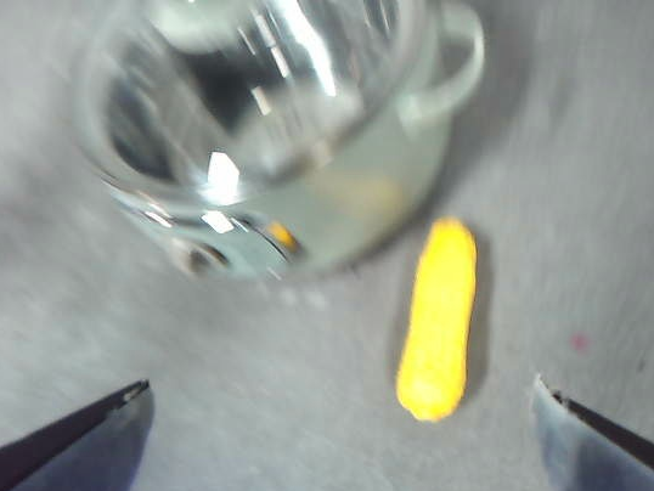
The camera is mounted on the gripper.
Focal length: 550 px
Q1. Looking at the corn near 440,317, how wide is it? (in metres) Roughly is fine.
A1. about 0.04 metres

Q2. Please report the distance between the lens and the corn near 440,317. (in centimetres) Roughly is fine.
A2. about 35 centimetres

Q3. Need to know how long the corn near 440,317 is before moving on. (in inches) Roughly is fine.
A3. about 6 inches

